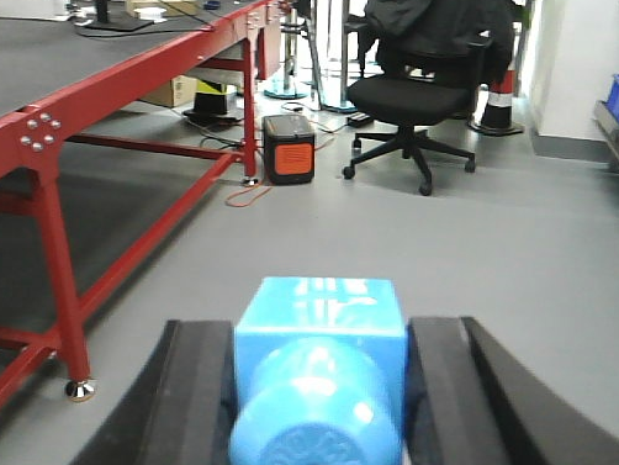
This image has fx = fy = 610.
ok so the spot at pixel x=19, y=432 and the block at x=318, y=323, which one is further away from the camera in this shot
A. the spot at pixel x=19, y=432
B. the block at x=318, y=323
A
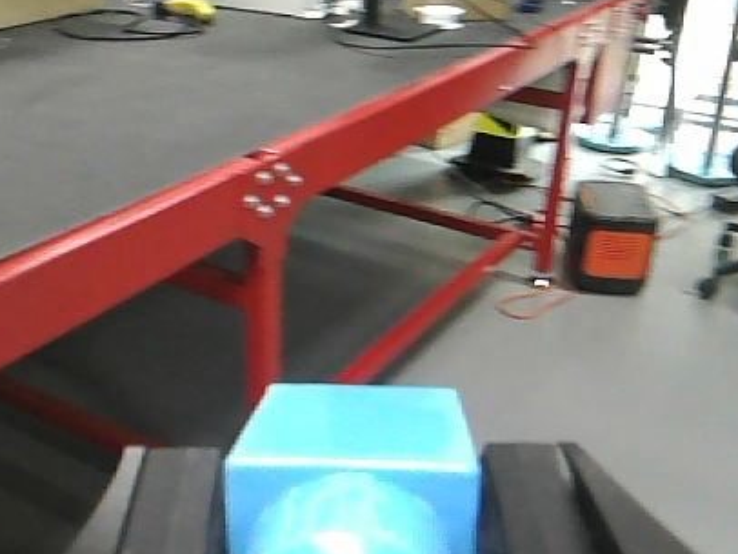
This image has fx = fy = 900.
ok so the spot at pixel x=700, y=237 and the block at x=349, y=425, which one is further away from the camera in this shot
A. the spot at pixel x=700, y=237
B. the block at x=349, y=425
A
